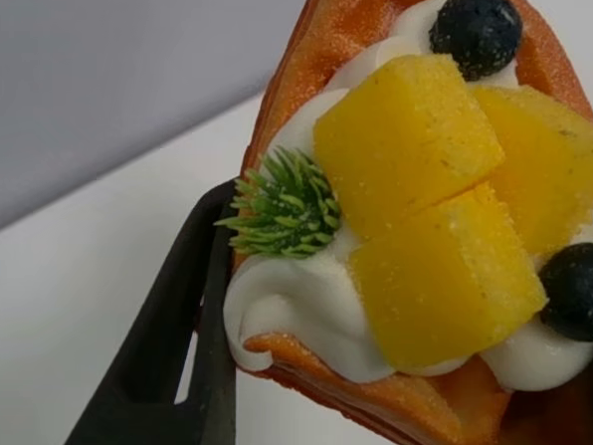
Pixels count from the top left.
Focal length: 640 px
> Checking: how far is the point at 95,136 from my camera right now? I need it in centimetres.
Approximately 30.5cm.
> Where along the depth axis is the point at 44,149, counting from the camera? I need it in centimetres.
Approximately 29.5cm.
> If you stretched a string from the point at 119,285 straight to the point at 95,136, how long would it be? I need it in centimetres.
Approximately 7.0cm.
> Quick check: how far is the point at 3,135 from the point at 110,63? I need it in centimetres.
Approximately 5.3cm.
